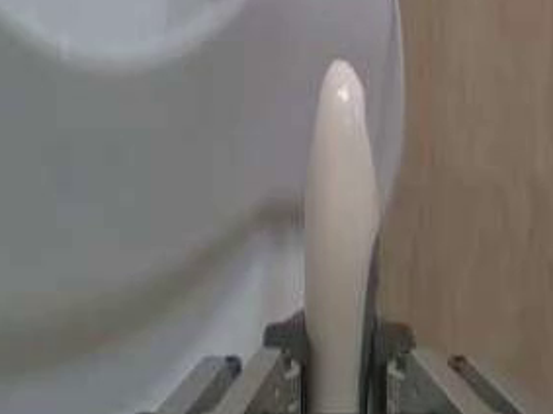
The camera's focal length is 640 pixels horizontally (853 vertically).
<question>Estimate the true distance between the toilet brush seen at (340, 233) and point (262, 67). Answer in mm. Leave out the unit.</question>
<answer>110</answer>
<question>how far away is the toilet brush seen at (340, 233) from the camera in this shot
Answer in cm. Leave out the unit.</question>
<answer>18.1</answer>
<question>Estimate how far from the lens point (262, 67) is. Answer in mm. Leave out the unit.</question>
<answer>274</answer>
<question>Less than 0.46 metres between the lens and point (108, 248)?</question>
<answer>yes</answer>
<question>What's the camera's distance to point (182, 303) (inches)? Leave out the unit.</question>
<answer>11.2</answer>
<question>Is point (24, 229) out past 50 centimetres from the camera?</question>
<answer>no</answer>
